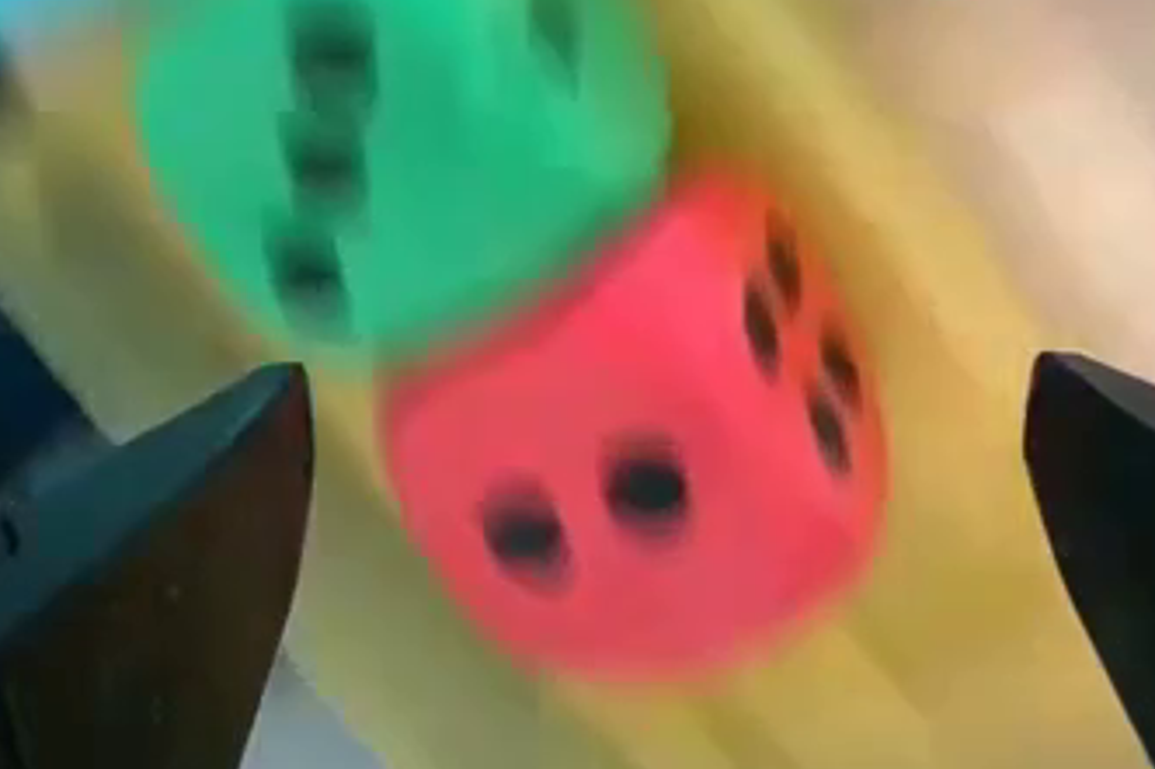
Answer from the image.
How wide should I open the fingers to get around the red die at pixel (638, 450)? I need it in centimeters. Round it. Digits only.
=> 10
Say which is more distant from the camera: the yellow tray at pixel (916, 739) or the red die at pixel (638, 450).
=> yellow tray
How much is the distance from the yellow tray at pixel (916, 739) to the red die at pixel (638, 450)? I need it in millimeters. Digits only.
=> 157
